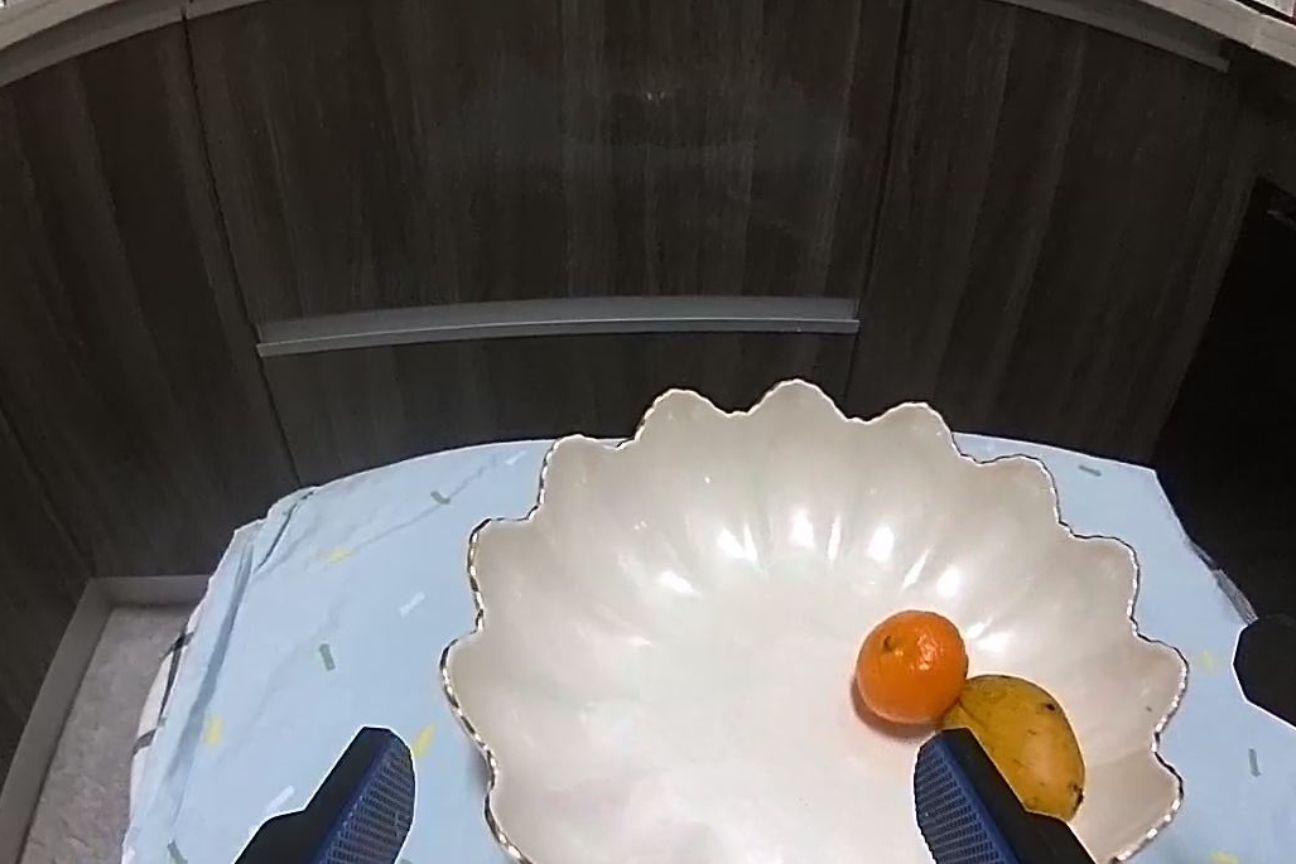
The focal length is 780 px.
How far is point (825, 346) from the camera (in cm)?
72.3
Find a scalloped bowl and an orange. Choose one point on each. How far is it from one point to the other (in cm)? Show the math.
Scalloped bowl: at (648, 686), depth ≈ 32.3 cm
Orange: at (907, 669), depth ≈ 28.8 cm
Gap across the image ≈ 10.2 cm
Depth gap = 32.3 - 28.8 = 3.5 cm
Straight-line distance = √(gap across the image² + depth gap²) = √(10.2² + 3.5²) = 10.8 cm
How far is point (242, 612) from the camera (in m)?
0.338
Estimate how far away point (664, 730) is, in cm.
30.8
